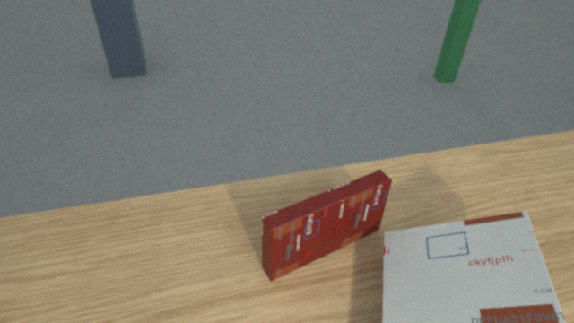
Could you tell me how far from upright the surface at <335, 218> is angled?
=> ~0 deg.
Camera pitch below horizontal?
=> ~40 deg.
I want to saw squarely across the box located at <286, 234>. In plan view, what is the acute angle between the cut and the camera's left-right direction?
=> ~59 deg.
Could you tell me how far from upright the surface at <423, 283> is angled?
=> ~63 deg.
